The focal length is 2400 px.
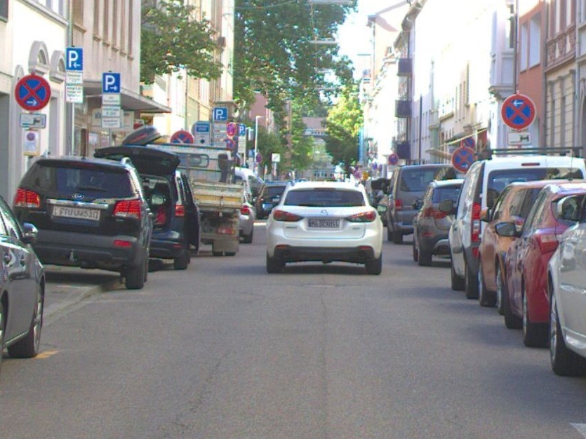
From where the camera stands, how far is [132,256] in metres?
31.2

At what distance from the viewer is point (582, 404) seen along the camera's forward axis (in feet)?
51.7

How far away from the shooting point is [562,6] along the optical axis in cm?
6509

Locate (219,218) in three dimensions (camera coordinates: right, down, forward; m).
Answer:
(-1.44, -0.02, 47.18)

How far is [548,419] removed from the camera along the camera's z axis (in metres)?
14.7

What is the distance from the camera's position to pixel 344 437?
13.4 m

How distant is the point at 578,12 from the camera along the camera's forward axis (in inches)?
2358

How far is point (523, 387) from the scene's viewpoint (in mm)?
16784

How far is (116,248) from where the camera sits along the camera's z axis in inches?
1235

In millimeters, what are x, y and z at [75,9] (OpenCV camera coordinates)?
(-4854, -4666, 53740)

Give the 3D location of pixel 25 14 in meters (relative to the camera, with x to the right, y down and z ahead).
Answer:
(-5.11, -3.89, 45.98)

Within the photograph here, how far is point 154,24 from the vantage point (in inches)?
2956
